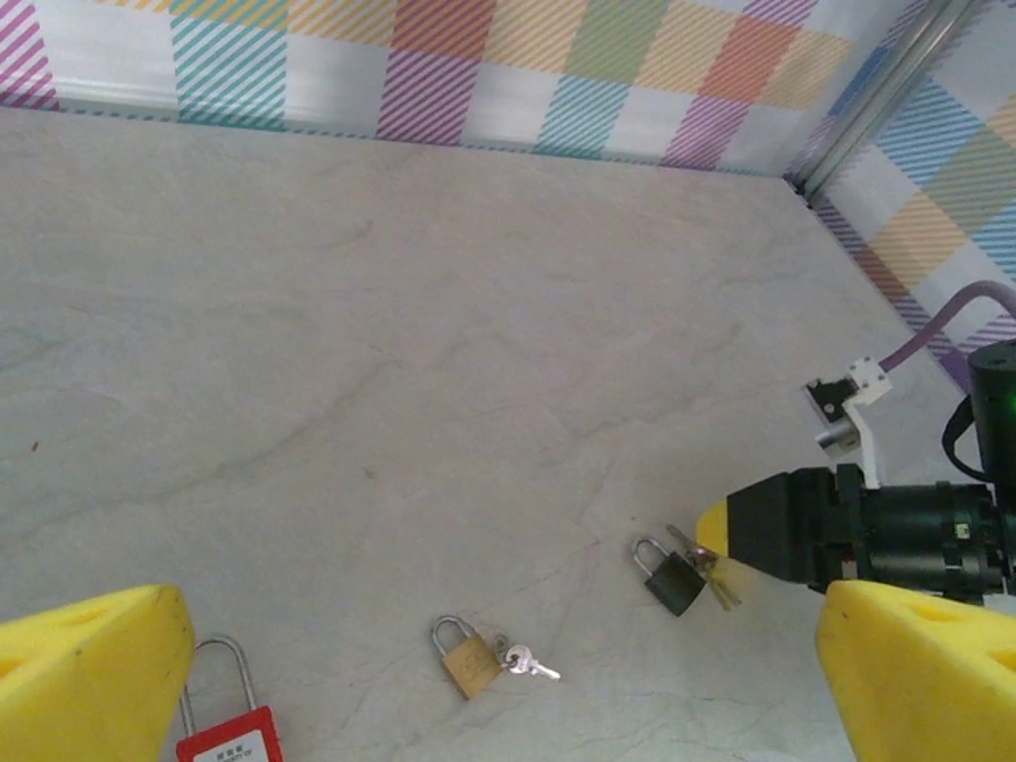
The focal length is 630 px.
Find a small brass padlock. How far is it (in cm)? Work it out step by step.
Location: (470, 662)
Edge pixels: (439, 618), (486, 685)
Size in the image = sqrt((486 - 439)**2 + (685 - 618)**2) = 82 px
True size ~ 4.3 cm
Distance from the camera = focal length * true size / size in the image = 630 * 4.3 / 82 = 33.0 cm
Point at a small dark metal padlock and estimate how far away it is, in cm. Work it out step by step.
Location: (675, 583)
Edge pixels: (635, 542), (693, 601)
Size in the image = sqrt((693 - 635)**2 + (601 - 542)**2) = 83 px
True size ~ 5.0 cm
Distance from the camera = focal length * true size / size in the image = 630 * 5.0 / 83 = 38.0 cm
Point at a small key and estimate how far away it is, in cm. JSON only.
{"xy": [519, 659], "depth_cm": 34.1}
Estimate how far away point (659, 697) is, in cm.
35.4
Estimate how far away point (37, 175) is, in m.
0.446
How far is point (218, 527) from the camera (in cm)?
33.7
